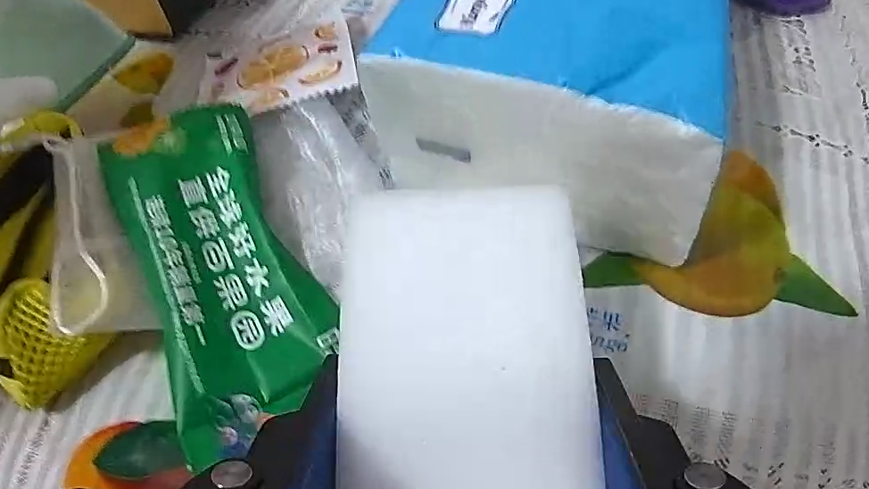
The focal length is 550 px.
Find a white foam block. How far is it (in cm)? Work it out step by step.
Location: (468, 422)
Endpoints: (339, 384), (594, 376)
Span in the image = √((594 - 339)² + (384 - 376)²) = 255 px
Actual span ≈ 5.0 cm
Depth = focal length × actual span / span in the image = 550 × 5.0 / 255 = 10.8 cm
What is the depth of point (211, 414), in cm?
12.0
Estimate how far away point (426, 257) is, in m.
0.115
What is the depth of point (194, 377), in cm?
12.1
